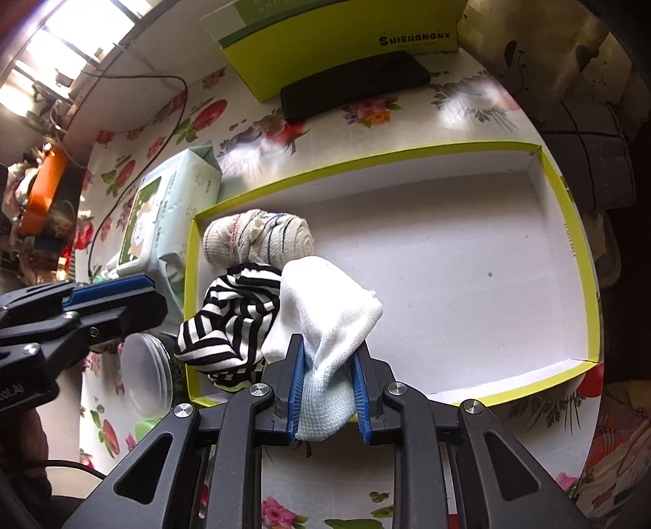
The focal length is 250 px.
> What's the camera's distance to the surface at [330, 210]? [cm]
18.3
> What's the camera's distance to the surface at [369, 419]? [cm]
7.0
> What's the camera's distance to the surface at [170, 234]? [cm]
16.6
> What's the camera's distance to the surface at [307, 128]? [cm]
21.7
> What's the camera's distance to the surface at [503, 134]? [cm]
15.2
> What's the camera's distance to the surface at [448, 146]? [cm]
13.2
